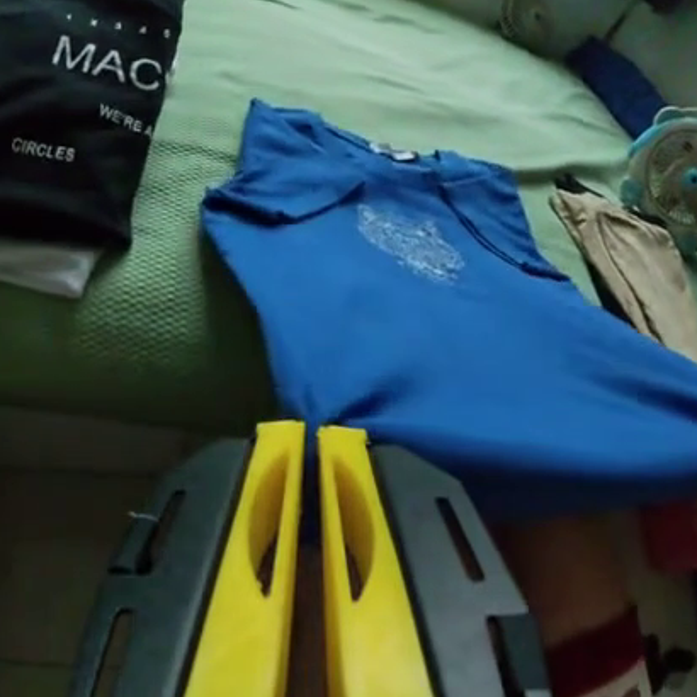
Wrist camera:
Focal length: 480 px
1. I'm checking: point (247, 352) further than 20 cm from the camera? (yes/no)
Yes.
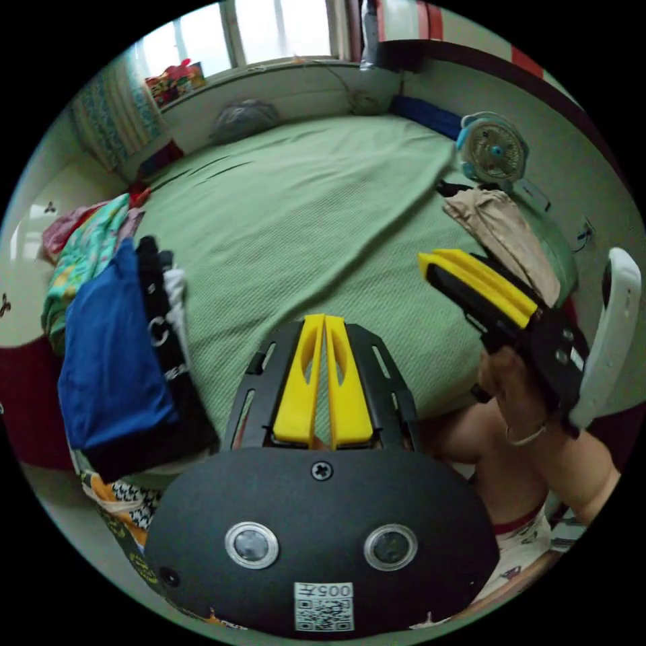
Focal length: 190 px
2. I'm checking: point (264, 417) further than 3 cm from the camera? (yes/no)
Yes.
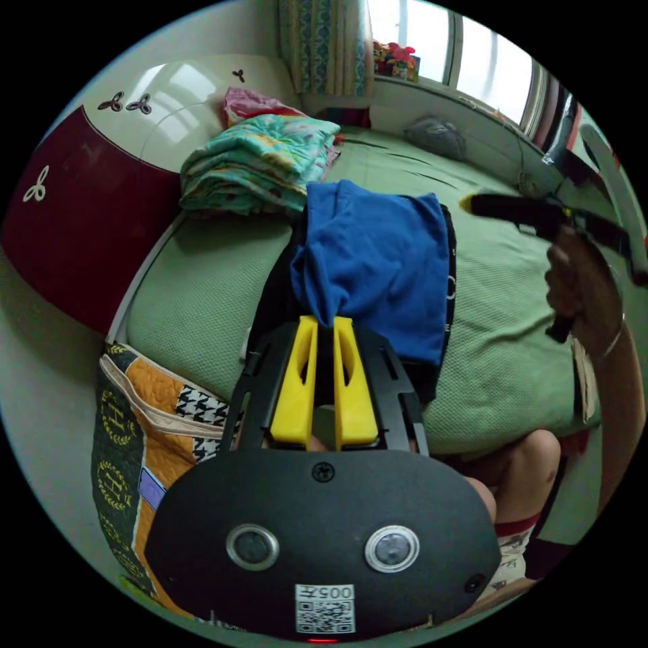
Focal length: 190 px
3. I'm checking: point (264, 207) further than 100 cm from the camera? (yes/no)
No.
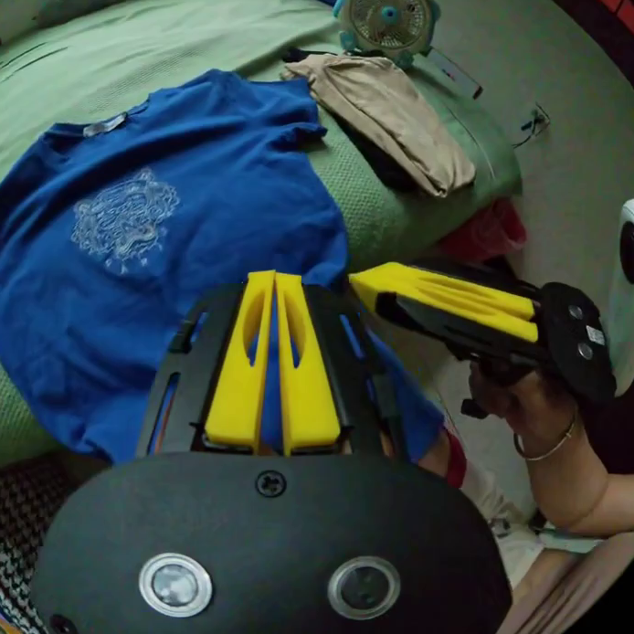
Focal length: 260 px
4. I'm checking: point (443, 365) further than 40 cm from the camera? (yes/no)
Yes.
